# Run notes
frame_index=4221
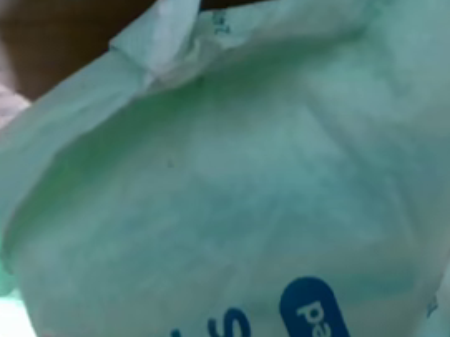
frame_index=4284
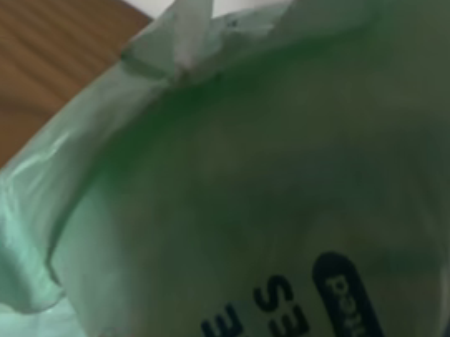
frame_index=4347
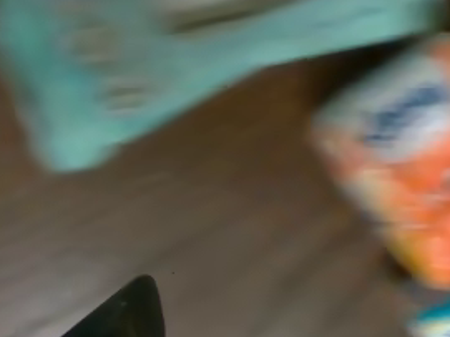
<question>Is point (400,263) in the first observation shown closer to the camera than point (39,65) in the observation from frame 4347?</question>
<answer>yes</answer>
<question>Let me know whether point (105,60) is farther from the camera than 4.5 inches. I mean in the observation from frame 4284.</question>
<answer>yes</answer>
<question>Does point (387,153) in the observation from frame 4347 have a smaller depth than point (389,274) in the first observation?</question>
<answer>no</answer>
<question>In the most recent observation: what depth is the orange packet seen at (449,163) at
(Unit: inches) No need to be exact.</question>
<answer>7</answer>
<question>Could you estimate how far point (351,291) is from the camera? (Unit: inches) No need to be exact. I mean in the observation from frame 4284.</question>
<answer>2</answer>
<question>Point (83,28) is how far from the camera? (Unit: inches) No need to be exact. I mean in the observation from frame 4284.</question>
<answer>11</answer>
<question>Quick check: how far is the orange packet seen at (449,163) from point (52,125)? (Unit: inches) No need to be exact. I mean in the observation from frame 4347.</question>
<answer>5</answer>
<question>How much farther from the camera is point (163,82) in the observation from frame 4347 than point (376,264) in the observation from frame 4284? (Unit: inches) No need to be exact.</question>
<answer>3</answer>
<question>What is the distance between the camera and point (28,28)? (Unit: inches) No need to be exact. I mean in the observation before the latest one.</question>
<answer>11</answer>
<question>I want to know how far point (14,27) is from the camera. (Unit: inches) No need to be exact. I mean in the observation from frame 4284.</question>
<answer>11</answer>
